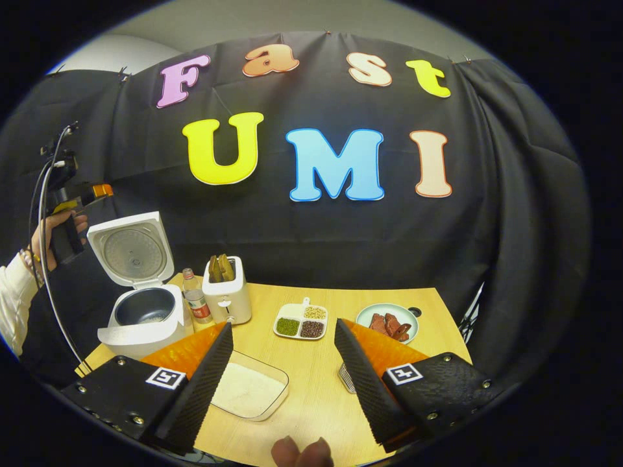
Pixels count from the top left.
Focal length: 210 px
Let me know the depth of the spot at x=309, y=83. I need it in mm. about 567 mm
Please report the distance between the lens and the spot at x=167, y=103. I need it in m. about 0.540 m
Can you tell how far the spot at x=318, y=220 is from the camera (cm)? about 74.2 cm
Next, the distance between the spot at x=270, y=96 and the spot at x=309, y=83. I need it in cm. about 15.8 cm
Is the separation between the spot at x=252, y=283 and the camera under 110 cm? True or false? true
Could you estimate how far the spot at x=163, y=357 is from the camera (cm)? about 7.2 cm
